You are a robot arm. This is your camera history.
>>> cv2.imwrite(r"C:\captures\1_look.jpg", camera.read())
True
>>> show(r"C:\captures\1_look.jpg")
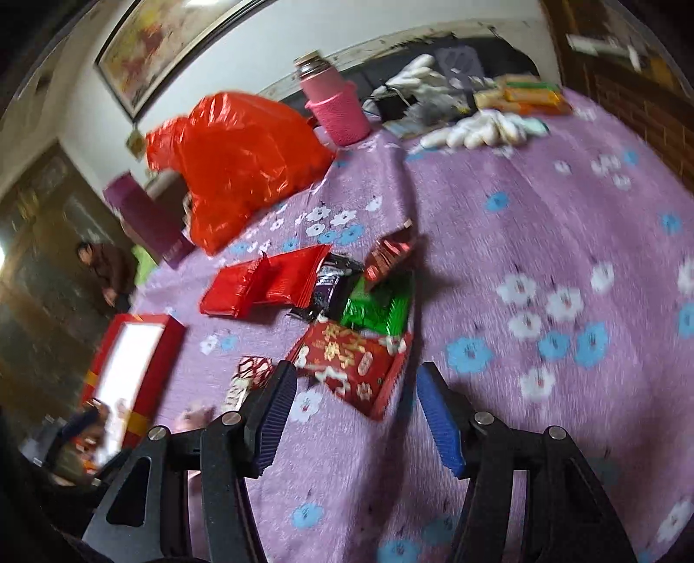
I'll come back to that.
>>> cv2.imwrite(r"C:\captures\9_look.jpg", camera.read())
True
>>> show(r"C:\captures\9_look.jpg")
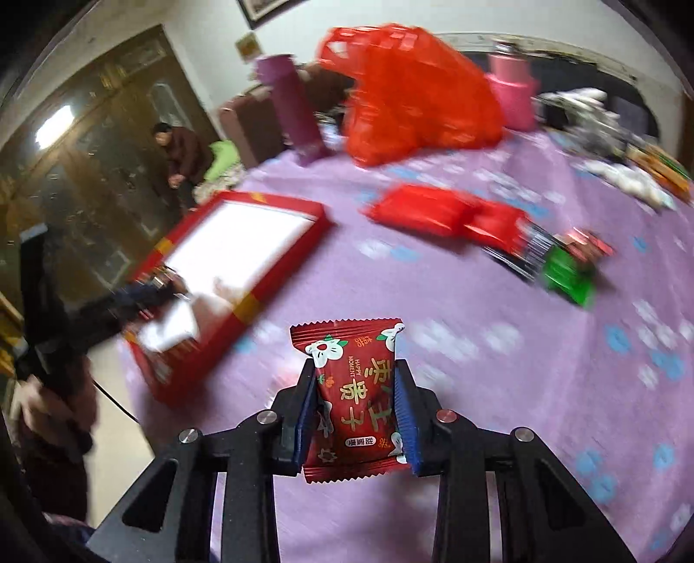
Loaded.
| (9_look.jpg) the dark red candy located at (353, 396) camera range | 4.0 inches |
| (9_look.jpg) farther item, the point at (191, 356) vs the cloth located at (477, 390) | The point at (191, 356) |
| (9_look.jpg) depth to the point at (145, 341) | 9.7 inches |
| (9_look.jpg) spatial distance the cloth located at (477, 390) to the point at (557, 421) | 2.4 inches |
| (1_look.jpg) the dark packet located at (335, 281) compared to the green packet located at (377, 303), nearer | The green packet |
